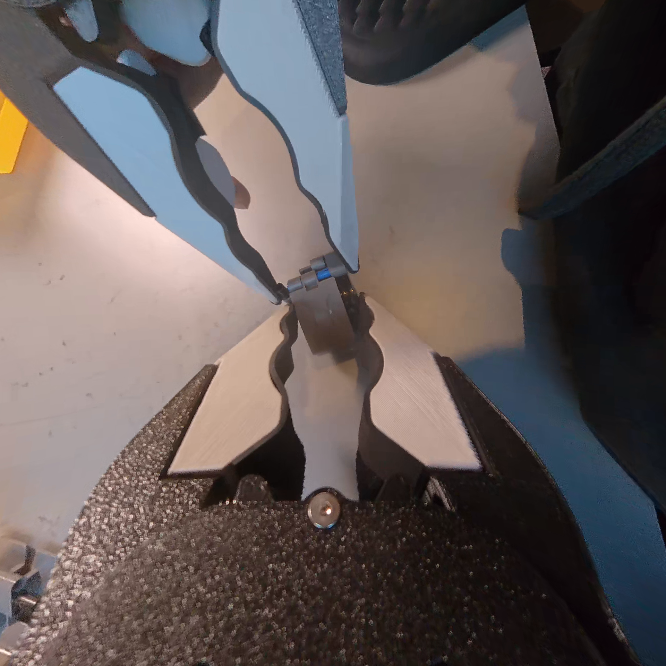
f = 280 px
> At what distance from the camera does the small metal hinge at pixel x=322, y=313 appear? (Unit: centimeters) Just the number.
14.0
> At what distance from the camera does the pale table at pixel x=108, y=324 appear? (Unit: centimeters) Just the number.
20.5
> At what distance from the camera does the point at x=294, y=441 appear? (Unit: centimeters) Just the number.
16.3
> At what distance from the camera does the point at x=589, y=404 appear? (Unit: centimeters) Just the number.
12.9
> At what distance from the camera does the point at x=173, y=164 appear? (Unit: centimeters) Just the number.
9.6
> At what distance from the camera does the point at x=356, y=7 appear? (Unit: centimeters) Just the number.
19.2
